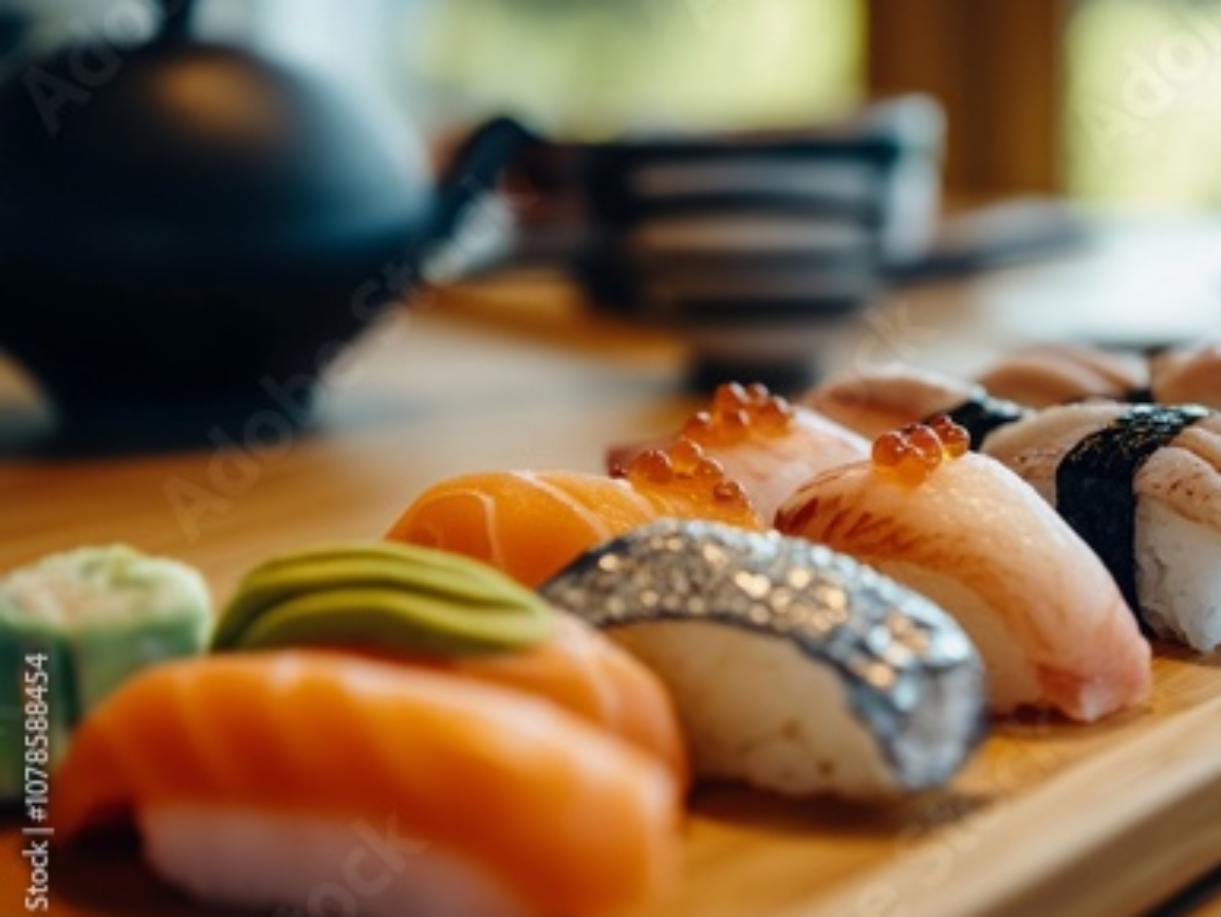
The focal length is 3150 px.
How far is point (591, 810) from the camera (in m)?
0.376
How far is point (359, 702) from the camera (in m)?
0.388
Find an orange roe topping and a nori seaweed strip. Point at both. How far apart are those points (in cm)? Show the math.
Orange roe topping: pixel (686, 477), depth: about 48.0 cm
Nori seaweed strip: pixel (1114, 483), depth: about 49.8 cm
Offset in the image plane: about 6.7 cm
Depth offset = 49.8 - 48.0 = 1.8 cm
Distance = sqrt(offset in the image plane^2 + depth offset^2) = sqrt(6.7^2 + 1.8^2) = 6.9 cm
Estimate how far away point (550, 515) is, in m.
0.467
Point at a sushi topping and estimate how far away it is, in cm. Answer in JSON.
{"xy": [797, 610], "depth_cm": 41.6}
